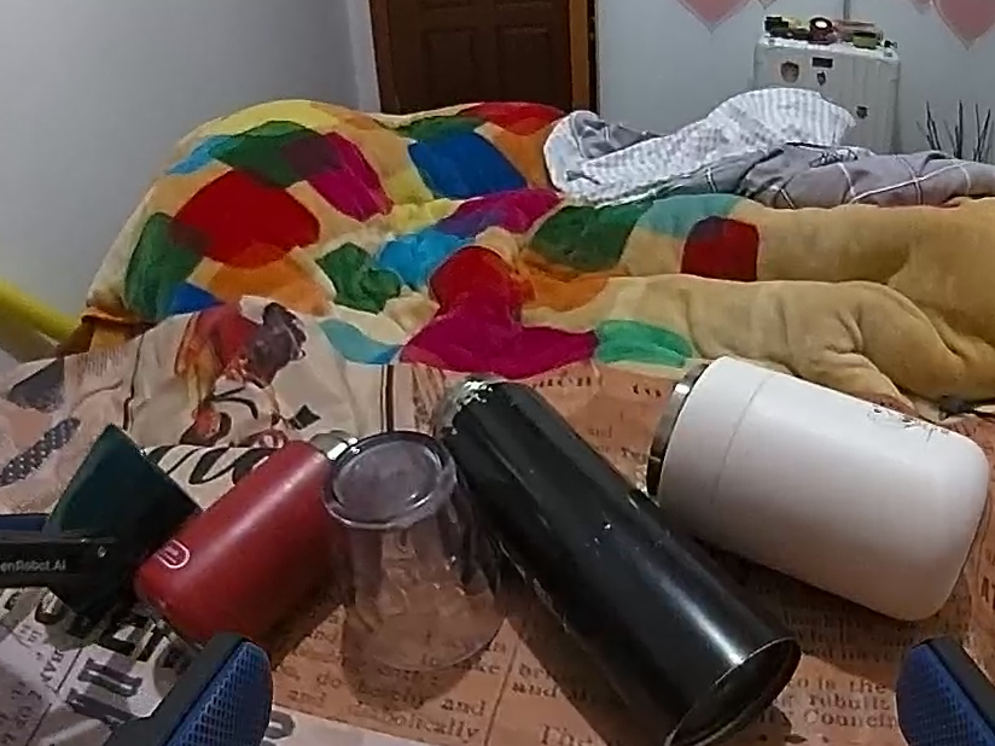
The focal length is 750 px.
Listing them left to right as the camera sees them, which should I name first, the black flask at <614, 569> or the white flask at <825, 484>? Answer: the black flask
To find the black flask at <614, 569> in the image after spotting the white flask at <825, 484>, should I look right or left? Answer: left
